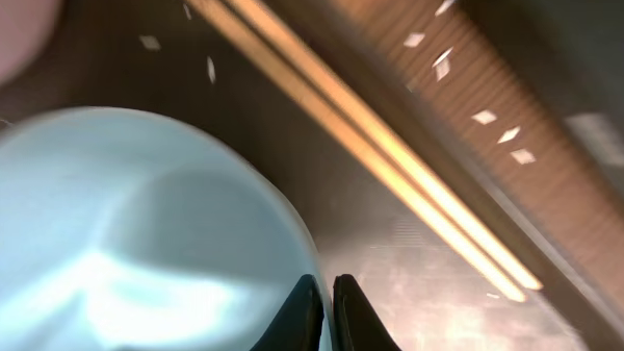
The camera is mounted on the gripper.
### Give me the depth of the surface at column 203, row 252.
That's 5.3 inches.

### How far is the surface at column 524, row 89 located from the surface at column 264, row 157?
I'd say 4.2 inches.

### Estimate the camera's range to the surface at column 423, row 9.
The surface at column 423, row 9 sits about 5.2 inches away.

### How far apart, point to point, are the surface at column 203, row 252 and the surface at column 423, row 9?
Straight line: 5.1 inches.

